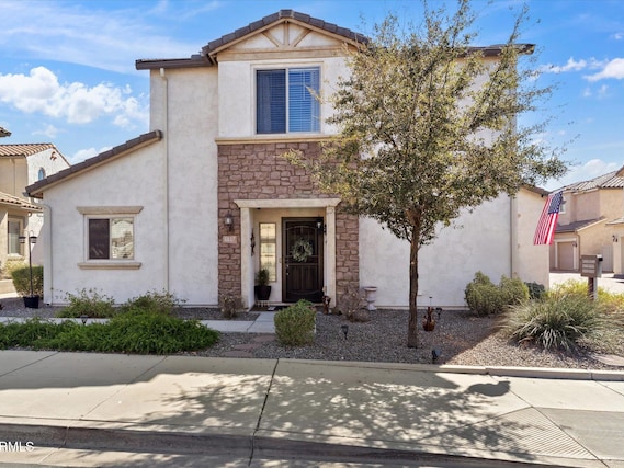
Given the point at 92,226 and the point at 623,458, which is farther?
the point at 92,226

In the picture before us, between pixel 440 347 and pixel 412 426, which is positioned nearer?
pixel 412 426

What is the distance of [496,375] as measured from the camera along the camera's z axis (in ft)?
20.1

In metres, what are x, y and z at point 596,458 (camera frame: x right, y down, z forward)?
(2.62, 2.08, 3.84)

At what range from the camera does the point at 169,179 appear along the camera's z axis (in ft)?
35.5

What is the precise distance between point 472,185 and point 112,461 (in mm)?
5423

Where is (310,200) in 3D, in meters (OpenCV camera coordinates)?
(-0.03, -0.85, 10.24)

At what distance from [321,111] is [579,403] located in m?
7.91

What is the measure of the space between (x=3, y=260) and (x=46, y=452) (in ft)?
55.8

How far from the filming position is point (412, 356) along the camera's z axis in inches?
266

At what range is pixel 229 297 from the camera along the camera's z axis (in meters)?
10.2

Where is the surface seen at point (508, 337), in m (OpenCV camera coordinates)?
(3.60, 1.89, 7.61)

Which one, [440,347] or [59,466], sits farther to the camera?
[440,347]

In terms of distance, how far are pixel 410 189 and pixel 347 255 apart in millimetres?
4687

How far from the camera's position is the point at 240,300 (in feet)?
34.1

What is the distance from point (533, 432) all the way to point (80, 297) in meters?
10.5

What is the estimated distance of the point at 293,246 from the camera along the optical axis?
11.3 meters

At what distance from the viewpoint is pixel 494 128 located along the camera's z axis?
6461 mm

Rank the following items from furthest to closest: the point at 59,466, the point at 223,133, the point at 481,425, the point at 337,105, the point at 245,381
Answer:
the point at 223,133 > the point at 337,105 > the point at 245,381 > the point at 481,425 > the point at 59,466

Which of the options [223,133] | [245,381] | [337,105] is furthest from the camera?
[223,133]

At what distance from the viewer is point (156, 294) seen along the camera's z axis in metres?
10.4

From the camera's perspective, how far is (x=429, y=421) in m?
4.46

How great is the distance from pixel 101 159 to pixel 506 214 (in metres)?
10.6
